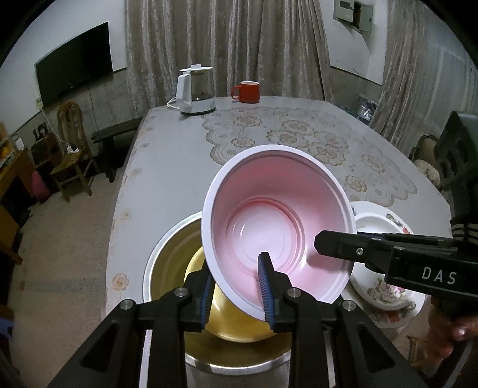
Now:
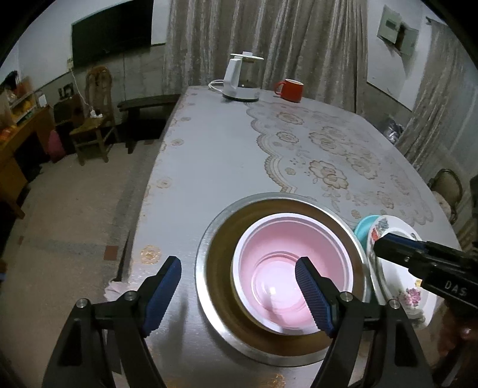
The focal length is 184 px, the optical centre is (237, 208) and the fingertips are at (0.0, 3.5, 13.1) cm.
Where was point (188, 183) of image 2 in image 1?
[146, 211]
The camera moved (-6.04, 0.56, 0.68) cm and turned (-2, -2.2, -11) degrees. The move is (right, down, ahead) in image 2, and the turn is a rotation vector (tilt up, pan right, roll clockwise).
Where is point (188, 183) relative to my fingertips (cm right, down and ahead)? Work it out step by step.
In image 1: (146, 211)
Lens distortion: too large to triangulate
Estimated depth ≈ 27.4 cm
Right of the camera ≈ -7.6 cm
Down from the camera ≈ -3.9 cm
Offset = (right, down, depth) - fingertips = (-7.6, -3.9, 27.4) - (0.0, 3.5, 13.1) = (-7.6, -7.4, 14.3) cm
Between the fingers? no
